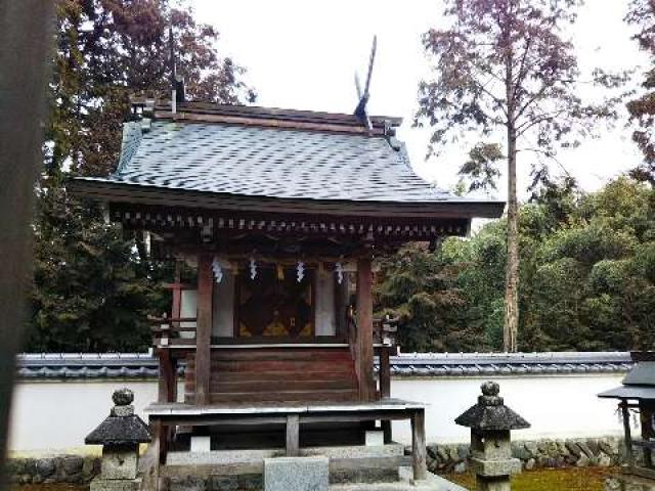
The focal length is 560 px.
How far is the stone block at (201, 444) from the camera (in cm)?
712.1
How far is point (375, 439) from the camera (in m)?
7.72
